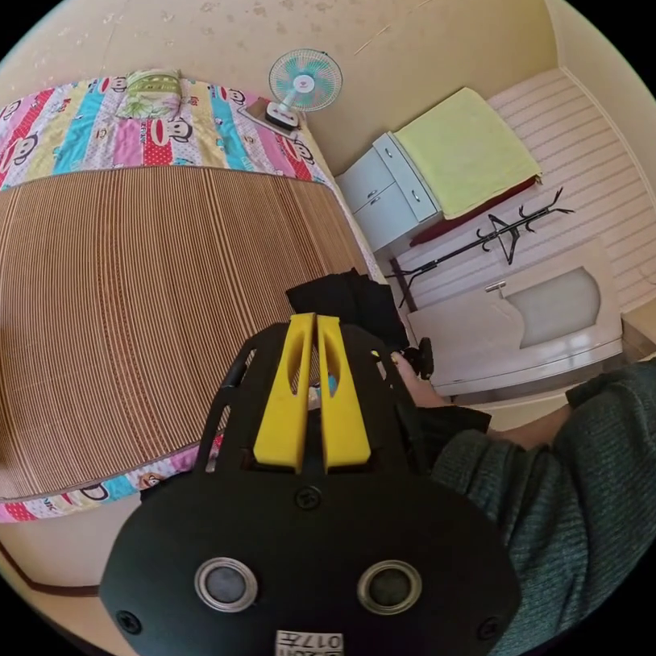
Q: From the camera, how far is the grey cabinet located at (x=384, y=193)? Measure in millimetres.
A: ~1910 millimetres
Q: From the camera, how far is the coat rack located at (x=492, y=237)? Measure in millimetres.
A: ~1683 millimetres
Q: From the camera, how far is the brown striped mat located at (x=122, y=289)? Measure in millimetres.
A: ~414 millimetres
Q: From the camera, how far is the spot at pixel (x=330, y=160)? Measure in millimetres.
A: ~1906 millimetres
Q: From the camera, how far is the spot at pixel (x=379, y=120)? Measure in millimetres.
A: ~1537 millimetres
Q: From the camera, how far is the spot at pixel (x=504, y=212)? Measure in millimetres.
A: ~1626 millimetres
